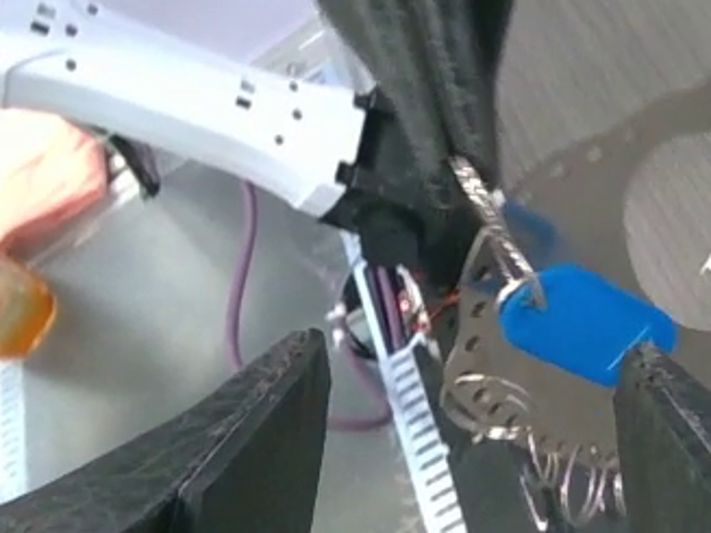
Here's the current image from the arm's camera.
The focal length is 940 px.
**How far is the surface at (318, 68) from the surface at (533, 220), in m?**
about 0.298 m

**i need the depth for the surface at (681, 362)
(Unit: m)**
about 0.529 m

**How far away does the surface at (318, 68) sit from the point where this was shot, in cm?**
about 82.8 cm

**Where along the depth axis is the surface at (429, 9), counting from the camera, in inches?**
about 6.7 in

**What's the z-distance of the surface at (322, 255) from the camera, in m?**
about 0.732 m

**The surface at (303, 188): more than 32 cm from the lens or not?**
yes

